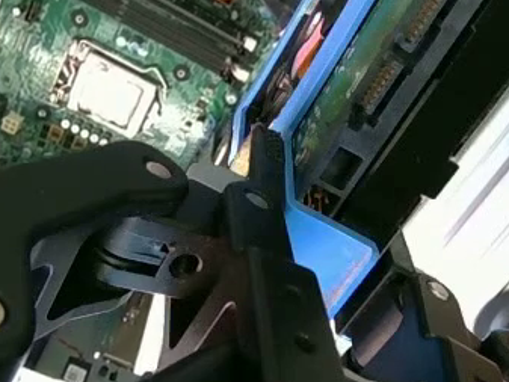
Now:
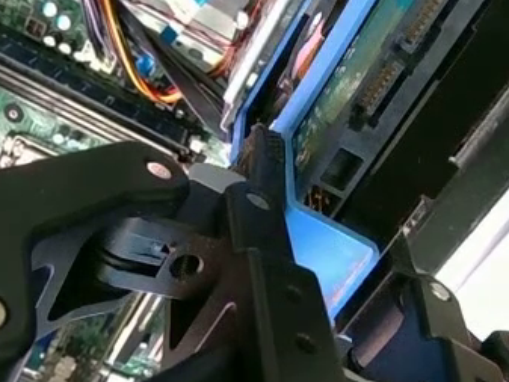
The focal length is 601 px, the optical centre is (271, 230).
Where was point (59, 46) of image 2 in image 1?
out of view
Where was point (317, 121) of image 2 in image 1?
moved
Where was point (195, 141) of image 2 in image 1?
[249, 40]
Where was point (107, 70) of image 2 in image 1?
out of view
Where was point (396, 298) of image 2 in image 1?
on the gripper
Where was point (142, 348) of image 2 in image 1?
hidden
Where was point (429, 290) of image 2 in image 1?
on the gripper
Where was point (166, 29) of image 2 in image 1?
out of view
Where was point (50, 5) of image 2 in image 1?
out of view
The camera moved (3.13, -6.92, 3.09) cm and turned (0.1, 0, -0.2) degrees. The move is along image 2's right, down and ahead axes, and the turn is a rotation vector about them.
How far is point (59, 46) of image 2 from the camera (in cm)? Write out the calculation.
In image 1: out of view, so can't triangulate
Estimated depth ≈ 33.7 cm
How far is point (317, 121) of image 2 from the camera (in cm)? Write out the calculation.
In image 1: it moved, so can't triangulate
Estimated depth ≈ 16.4 cm
